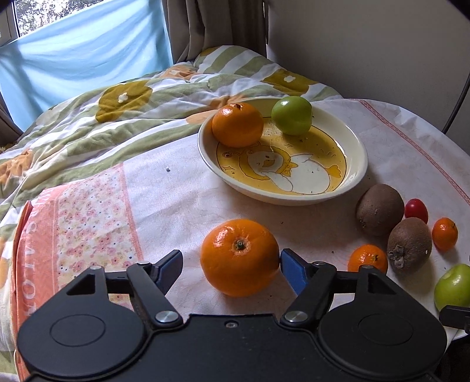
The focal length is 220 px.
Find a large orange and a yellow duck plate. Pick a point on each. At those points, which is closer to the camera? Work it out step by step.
Large orange: at (239, 256), depth ≈ 13.5 cm
Yellow duck plate: at (357, 173), depth ≈ 19.8 cm
Depths: 13.5 < 19.8
Closer to the camera: large orange
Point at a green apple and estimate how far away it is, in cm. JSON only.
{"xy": [291, 115], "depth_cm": 24.9}
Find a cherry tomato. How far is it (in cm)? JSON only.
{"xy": [416, 210], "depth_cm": 17.9}
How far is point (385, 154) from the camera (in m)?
0.27
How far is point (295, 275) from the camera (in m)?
0.11
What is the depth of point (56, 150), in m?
0.62
